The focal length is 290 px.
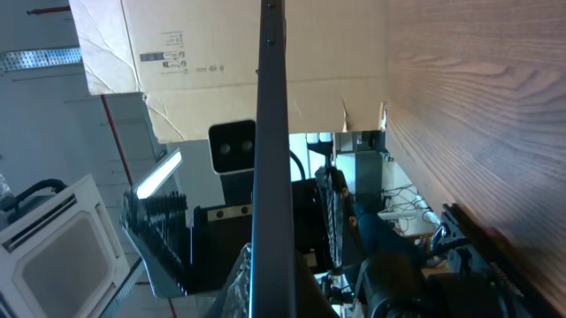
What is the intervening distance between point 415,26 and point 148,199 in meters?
0.567

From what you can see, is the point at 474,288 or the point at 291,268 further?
the point at 474,288

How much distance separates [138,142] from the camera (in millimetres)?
2901

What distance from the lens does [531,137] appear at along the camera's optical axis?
274mm

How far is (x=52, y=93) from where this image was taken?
245.3 centimetres

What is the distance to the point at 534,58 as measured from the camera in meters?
0.264

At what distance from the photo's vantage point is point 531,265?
28.8 centimetres

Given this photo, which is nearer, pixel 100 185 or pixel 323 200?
pixel 323 200

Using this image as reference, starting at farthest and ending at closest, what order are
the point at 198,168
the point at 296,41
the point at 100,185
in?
the point at 198,168 > the point at 100,185 > the point at 296,41

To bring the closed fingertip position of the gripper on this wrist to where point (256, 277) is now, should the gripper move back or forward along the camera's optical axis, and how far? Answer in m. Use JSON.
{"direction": "back", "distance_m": 0.035}

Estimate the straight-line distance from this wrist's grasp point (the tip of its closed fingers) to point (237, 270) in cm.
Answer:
2.2

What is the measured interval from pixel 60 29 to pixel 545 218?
2.857 m

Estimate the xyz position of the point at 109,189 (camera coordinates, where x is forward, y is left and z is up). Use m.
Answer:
(3.022, 1.814, -0.334)

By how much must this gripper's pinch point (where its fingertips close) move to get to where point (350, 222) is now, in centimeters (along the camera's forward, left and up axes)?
(6.6, -4.0, -0.1)

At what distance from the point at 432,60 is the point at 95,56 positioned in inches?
30.99

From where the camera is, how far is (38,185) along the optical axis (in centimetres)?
182.4

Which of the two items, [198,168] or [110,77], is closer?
[110,77]

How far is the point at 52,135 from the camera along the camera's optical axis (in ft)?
8.023

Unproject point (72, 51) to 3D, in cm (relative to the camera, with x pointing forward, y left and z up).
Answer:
(199.6, 145.7, 74.9)

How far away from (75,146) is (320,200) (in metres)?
3.158

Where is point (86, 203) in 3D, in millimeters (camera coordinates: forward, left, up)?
(1971, 1344, -316)

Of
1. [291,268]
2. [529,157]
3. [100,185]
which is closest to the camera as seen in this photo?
[291,268]

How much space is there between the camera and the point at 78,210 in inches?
73.98

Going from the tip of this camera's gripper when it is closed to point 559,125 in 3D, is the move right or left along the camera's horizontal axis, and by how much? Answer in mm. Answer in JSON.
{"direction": "right", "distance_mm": 239}

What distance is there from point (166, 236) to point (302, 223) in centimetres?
9.4

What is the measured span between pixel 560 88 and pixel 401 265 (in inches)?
8.42

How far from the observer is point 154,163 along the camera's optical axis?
300.1 centimetres
